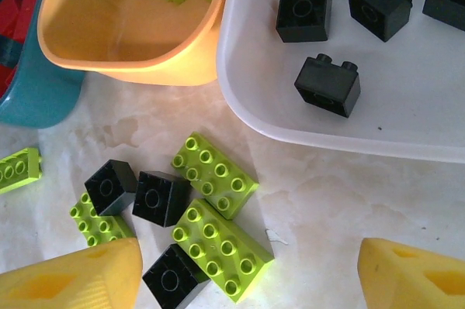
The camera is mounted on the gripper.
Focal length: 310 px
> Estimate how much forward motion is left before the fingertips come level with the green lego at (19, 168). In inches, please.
Roughly 7.3 inches
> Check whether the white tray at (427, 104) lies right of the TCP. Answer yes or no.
Yes
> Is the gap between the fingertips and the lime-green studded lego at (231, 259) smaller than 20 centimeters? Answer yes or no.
Yes
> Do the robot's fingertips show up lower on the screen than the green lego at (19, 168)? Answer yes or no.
Yes
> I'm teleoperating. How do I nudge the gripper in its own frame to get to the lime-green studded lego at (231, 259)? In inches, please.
Left by 0.4 inches, down by 2.9 inches, forward by 2.6 inches
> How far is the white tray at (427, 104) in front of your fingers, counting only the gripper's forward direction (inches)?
Roughly 3.9 inches
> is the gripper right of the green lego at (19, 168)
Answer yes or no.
Yes
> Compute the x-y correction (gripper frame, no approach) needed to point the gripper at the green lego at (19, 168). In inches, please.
Left by 8.8 inches, down by 3.2 inches
